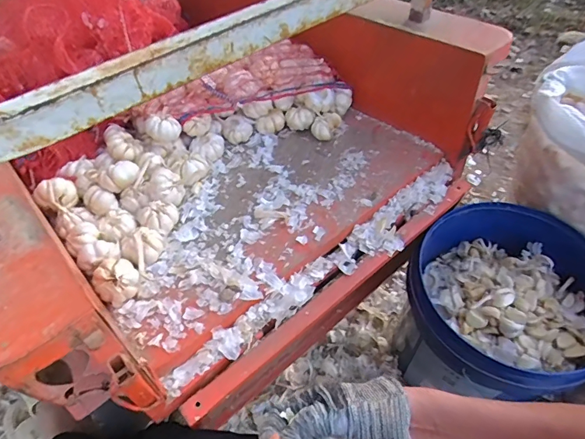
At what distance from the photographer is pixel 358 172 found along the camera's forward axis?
72.9 cm

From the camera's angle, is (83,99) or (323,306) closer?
(83,99)

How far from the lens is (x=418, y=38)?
67.1 centimetres

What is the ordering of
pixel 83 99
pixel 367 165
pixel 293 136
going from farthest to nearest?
pixel 293 136 → pixel 367 165 → pixel 83 99

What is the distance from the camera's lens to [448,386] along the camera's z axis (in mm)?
708

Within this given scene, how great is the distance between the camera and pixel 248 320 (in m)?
0.555

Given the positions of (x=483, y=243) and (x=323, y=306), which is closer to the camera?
(x=323, y=306)

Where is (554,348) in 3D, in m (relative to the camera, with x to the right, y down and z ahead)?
(0.408, 0.201, 0.644)

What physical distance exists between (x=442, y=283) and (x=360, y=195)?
235mm

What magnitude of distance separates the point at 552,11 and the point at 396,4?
199.4 cm

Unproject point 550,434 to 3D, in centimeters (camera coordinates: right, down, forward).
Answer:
(21.8, 18.1, 34.9)

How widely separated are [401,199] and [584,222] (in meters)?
0.293

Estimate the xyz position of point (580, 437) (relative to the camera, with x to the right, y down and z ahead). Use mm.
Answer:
(239, 181, 344)

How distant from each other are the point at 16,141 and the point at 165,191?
0.437 m

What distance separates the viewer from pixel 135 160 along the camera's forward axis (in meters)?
0.711

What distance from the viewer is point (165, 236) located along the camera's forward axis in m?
0.639

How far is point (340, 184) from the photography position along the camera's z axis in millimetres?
708

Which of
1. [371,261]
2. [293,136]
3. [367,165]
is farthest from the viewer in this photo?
[293,136]

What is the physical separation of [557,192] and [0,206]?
78.7 cm

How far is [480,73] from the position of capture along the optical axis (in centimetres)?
62.8

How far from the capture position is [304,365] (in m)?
0.919

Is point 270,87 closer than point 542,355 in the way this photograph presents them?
No

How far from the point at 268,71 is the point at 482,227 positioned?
500 millimetres
